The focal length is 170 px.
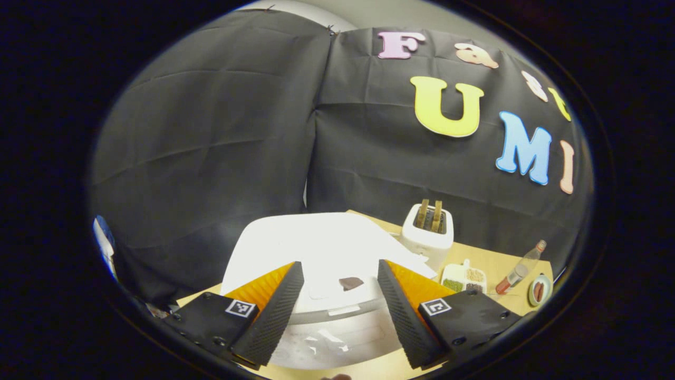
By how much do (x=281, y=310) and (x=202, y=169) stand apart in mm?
566

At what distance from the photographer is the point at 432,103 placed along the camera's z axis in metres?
0.465

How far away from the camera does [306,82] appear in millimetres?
573

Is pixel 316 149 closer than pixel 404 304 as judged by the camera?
No

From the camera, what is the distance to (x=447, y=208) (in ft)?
1.886

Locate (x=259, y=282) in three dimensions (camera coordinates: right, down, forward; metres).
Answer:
(-0.057, 0.073, 0.094)

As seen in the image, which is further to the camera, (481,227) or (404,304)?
(481,227)

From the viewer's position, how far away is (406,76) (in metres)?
0.473

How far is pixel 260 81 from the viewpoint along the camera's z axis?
0.441m

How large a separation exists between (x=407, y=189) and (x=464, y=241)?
0.401m

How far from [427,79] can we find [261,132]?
0.672 meters

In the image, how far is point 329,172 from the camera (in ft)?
2.517

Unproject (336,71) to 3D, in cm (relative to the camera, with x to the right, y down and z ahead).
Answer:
(-1.3, -62.0, 57.2)

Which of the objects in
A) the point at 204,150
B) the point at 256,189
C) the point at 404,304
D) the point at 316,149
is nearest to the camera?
the point at 404,304

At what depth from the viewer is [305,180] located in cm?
76.3

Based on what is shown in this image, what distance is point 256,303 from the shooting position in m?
0.070

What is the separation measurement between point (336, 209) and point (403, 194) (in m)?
0.339

